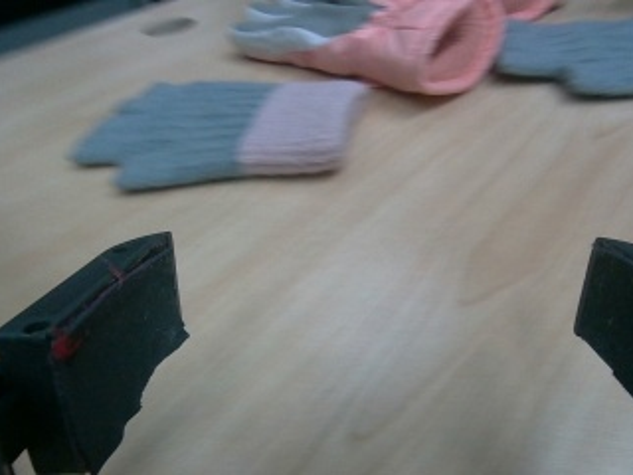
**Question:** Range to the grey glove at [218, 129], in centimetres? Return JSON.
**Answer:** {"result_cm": 23.7}

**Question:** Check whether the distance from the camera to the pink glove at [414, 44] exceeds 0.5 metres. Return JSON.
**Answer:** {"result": false}

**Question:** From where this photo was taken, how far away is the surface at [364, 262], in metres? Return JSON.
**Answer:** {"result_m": 0.167}

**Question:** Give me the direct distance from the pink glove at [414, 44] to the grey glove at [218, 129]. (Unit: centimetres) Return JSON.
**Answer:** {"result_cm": 11.4}

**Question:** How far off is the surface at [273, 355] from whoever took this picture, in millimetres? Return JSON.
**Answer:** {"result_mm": 143}

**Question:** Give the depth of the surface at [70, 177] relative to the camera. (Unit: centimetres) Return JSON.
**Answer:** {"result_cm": 24.0}

